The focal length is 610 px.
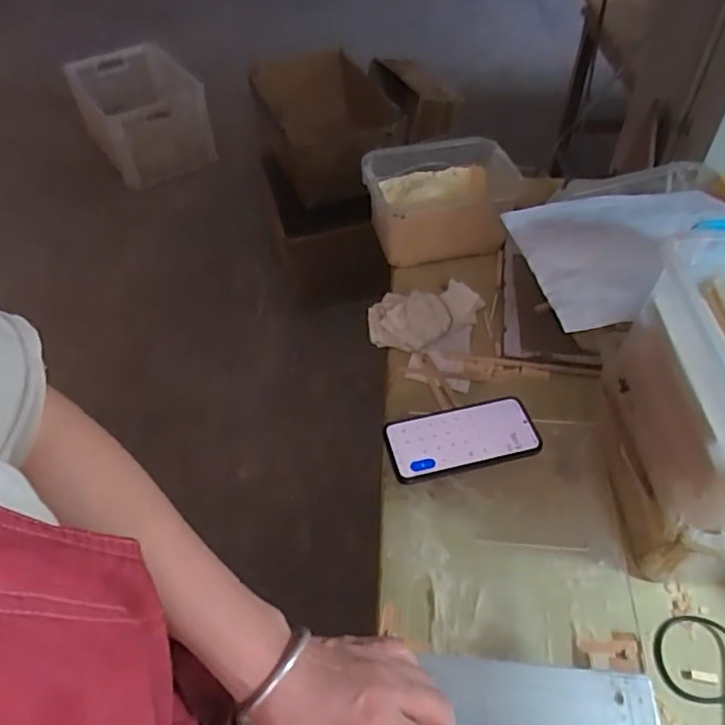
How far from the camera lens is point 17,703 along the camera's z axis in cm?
19.3

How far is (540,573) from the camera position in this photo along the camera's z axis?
676 millimetres

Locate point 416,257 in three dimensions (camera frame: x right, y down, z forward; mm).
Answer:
(93, -182, 1047)

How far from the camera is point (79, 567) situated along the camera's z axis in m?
0.23

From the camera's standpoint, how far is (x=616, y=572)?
2.212 ft

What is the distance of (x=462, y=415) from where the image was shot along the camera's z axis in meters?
0.69

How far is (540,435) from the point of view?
27.56 inches

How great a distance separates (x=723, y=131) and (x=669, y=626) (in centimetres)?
99.6

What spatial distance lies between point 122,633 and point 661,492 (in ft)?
1.70

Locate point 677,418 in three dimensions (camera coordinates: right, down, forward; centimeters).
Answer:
(30.7, 5.4, 59.1)

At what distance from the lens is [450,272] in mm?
1037

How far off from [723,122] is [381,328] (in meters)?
0.84

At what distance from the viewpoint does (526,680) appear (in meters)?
0.51

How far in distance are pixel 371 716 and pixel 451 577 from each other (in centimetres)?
29.9

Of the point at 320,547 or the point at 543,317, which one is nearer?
the point at 543,317

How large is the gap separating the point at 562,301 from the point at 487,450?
19.7cm

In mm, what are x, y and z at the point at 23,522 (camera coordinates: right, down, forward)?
(-129, 61, 231)

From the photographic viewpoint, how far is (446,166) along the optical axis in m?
1.09

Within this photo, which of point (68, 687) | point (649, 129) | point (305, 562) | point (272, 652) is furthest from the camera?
point (305, 562)

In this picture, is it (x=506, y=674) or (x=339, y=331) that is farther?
(x=339, y=331)

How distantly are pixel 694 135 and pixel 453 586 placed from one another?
108.7 cm

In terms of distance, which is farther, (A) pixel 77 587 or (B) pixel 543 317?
(B) pixel 543 317

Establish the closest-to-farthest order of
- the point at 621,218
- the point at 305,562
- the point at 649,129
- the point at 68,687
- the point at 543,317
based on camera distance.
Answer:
1. the point at 68,687
2. the point at 621,218
3. the point at 543,317
4. the point at 649,129
5. the point at 305,562
